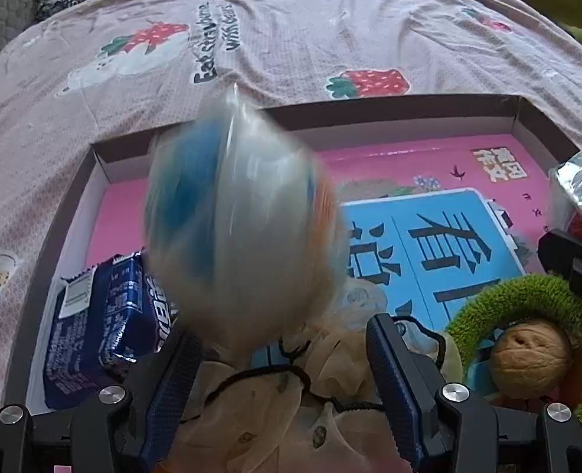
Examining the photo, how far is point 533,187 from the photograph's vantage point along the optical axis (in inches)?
7.41

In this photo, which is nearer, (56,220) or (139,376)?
(139,376)

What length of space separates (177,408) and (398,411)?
0.181 feet

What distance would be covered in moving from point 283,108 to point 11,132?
0.932 feet

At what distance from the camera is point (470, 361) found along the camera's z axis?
11.7 cm

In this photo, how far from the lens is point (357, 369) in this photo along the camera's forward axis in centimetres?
9.8

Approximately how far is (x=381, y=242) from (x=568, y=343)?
0.326ft

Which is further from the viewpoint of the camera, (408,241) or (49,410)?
(408,241)

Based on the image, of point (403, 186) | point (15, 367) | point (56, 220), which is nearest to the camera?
point (15, 367)

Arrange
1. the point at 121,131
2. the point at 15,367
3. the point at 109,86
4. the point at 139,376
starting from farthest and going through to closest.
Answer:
1. the point at 109,86
2. the point at 121,131
3. the point at 15,367
4. the point at 139,376

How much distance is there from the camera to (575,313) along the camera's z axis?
0.09m

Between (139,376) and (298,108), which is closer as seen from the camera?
(139,376)

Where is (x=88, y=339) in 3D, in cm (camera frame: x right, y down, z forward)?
(-7.4, 3.8, 11.5)

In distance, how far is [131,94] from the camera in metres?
0.29

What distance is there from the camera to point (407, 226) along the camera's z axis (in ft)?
0.58

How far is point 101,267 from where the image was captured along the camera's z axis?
0.14 m

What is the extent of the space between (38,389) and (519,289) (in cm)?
19.4

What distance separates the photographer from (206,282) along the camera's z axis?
0.08m

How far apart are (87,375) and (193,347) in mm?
49

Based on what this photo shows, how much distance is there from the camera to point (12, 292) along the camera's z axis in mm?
163

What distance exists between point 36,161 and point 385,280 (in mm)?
274

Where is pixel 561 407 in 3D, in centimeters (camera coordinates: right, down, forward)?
(6.5, 4.2, 6.2)

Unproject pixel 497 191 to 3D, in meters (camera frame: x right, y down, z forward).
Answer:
(0.122, -0.026, 0.189)
